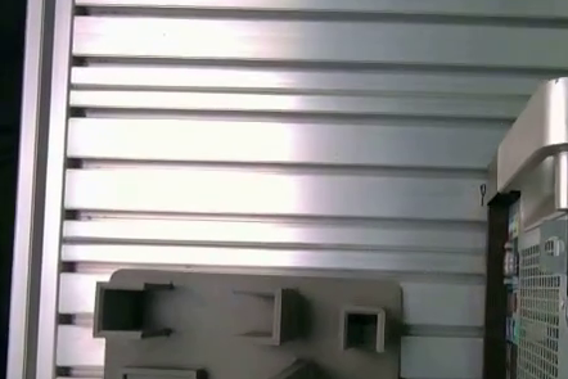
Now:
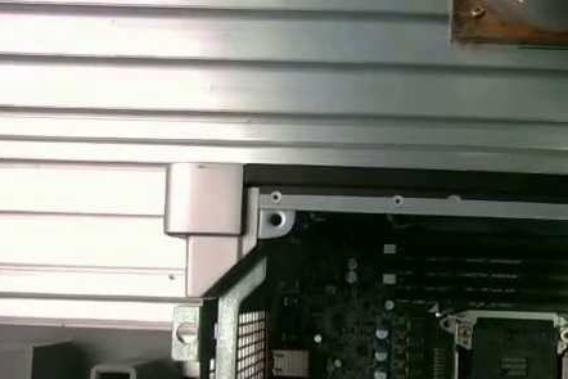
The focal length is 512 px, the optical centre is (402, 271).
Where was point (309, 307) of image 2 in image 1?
hidden
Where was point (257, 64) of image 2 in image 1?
[471, 20]
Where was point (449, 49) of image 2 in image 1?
out of view
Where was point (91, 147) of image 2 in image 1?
[308, 99]
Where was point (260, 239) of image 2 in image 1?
out of view
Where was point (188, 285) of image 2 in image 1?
out of view
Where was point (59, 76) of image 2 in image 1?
[275, 30]
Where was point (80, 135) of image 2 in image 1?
[296, 87]
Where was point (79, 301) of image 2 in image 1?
[297, 250]
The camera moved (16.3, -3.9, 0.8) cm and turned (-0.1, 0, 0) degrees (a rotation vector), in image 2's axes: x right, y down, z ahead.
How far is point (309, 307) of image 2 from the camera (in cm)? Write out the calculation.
Same point in image 1: hidden, so can't triangulate
Estimated depth ~ 35.5 cm
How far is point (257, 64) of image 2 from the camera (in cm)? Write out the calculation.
Same point in image 1: (471, 20)
Lens distortion: small
With the camera's turn undone = (471, 20) rotated by (0.1, 0, 0) degrees = (471, 19)
Disparity in x = 471 - 257 = 214 px
Pixels from centre = 471 - 402 = 69 px
Depth = (focal length * move right - pixels from centre * move ahead) / disparity = (512 * 16.3 - 69 * 0.8) / 214 = (8345.6 - 55.2) / 214 = 8290.4 / 214 = 38.7 cm
